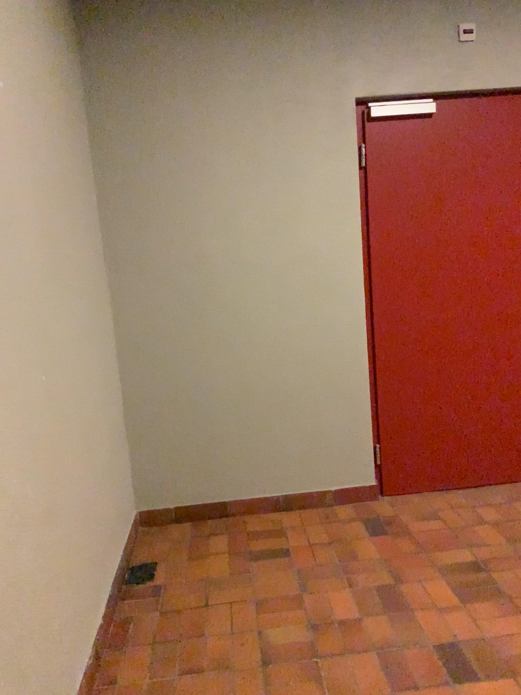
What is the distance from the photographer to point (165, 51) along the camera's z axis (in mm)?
2869

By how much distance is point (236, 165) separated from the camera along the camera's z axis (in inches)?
117

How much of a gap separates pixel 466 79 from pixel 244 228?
1.39 metres

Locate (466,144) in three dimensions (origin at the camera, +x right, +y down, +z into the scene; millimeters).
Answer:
(1105, -1043, 3070)

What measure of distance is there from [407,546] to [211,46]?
2626mm

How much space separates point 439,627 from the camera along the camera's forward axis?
2150 millimetres

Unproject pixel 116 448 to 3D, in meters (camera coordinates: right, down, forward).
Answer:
(-0.69, 0.53, 2.81)

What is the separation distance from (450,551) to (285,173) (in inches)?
79.4

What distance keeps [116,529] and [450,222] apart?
7.60 ft

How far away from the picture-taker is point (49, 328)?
189cm

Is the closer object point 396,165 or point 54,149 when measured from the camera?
point 54,149

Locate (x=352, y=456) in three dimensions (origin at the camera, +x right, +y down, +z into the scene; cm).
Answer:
(53, 66, 325)

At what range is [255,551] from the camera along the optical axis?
281cm

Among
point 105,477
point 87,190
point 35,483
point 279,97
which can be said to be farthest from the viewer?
point 279,97

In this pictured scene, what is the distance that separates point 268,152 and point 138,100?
701 mm

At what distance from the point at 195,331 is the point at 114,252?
0.59m

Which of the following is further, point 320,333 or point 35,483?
point 320,333

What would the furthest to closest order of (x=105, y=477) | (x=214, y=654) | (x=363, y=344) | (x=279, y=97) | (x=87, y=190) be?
(x=363, y=344), (x=279, y=97), (x=87, y=190), (x=105, y=477), (x=214, y=654)

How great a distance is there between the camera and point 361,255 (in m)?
3.09

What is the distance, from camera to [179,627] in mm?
2268

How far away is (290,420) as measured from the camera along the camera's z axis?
319 centimetres

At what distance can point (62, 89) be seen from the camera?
7.75 ft

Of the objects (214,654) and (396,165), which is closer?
(214,654)
